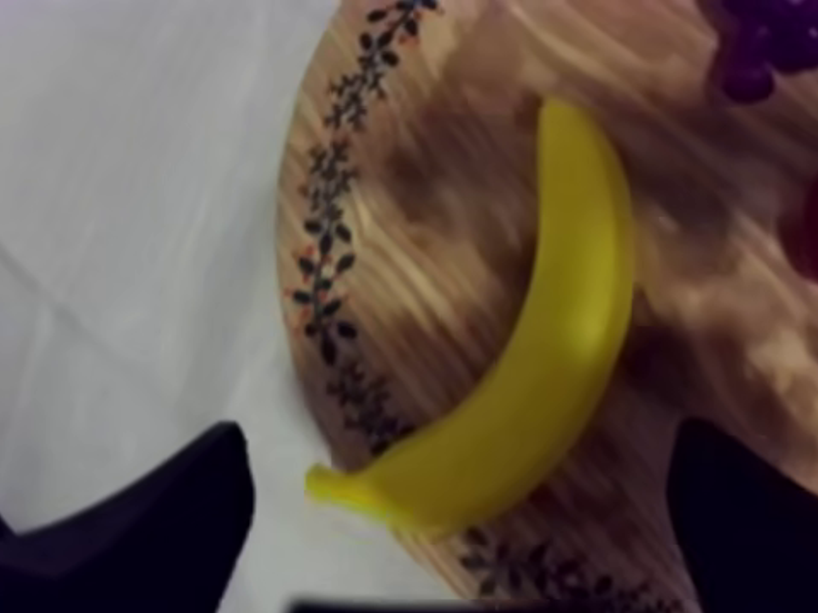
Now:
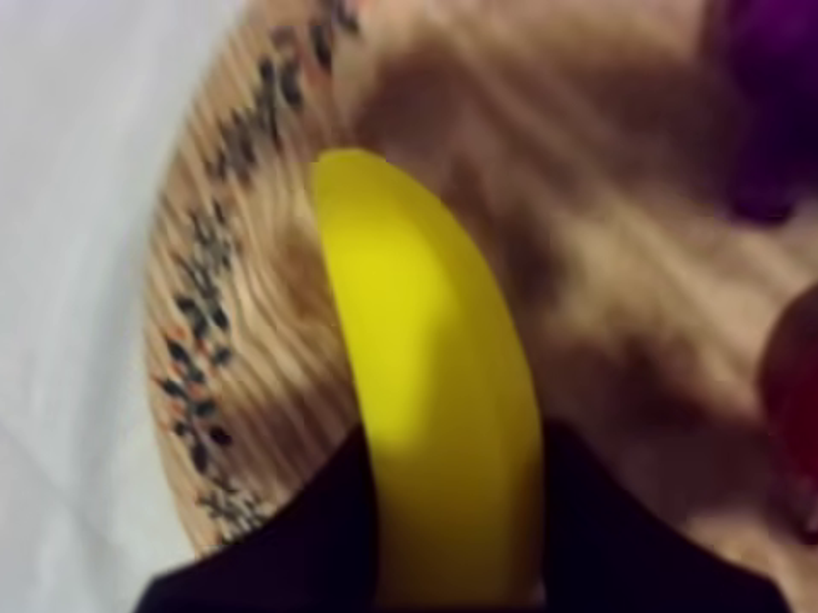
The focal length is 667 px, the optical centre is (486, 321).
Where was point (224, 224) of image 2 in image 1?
[342, 159]
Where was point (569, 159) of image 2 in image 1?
[609, 81]
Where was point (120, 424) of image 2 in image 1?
[250, 347]
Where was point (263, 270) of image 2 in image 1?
[378, 188]
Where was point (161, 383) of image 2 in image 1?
[293, 295]
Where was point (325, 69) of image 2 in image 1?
[413, 36]
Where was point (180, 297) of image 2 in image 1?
[307, 222]
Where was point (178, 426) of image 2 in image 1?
[308, 328]
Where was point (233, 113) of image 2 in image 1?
[342, 76]
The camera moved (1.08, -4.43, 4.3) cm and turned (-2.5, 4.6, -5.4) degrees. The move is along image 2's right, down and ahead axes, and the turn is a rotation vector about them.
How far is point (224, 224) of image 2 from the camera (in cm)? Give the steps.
Same point in image 1: (342, 159)
Lens distortion: too large to triangulate
Depth ≈ 17.3 cm
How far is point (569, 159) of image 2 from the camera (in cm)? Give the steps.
Same point in image 1: (609, 81)
Lens distortion: too large to triangulate
Depth ≈ 16.5 cm
